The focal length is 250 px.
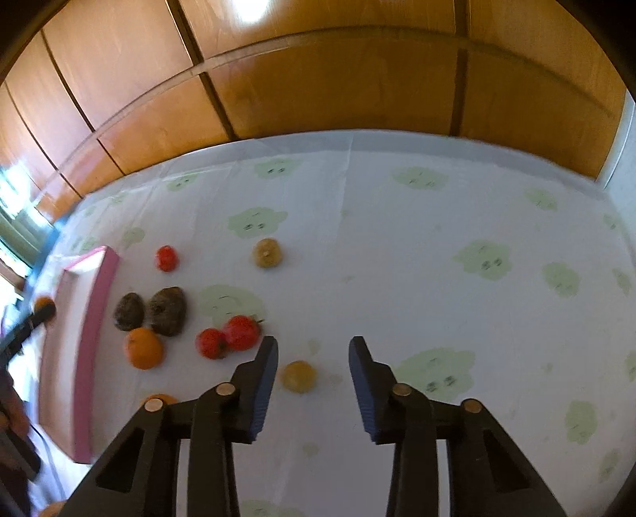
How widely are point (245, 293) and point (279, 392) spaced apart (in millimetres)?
92

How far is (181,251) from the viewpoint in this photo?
0.833 feet

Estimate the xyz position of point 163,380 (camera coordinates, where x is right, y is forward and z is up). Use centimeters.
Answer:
(-13.9, 18.1, -9.5)

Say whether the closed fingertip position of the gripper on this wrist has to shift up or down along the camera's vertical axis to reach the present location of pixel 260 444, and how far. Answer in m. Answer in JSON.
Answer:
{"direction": "down", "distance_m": 0.085}

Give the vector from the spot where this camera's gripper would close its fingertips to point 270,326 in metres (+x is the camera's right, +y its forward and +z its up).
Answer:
(-0.036, 0.063, -0.003)

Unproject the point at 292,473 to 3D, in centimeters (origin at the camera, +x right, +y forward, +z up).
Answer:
(-1.5, 13.2, -13.8)

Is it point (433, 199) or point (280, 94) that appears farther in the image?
point (280, 94)

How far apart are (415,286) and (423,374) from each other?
0.07 metres

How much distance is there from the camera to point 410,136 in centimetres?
28.7

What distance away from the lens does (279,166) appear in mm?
295

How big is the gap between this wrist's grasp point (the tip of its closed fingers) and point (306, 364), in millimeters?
38

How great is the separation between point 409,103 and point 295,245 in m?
0.28

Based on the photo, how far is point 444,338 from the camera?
0.16 metres

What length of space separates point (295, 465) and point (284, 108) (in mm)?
441

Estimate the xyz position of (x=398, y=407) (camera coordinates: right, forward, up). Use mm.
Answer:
(28, 69, -43)

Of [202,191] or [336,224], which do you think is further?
[202,191]

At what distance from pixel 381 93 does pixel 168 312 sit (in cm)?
38.2

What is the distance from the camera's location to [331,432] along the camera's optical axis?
14.4 cm

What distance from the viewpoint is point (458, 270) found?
0.18m

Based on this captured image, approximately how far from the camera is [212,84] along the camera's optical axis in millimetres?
282

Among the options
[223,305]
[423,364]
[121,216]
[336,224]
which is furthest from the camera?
[121,216]

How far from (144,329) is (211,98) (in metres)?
0.37

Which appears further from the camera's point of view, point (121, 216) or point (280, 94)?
point (121, 216)

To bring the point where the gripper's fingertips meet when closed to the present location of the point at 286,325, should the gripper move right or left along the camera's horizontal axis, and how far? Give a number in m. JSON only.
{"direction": "left", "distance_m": 0.022}

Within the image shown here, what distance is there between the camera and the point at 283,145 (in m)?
0.32

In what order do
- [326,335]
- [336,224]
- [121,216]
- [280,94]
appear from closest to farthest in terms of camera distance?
[326,335] < [336,224] < [280,94] < [121,216]

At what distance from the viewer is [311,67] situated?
0.25m
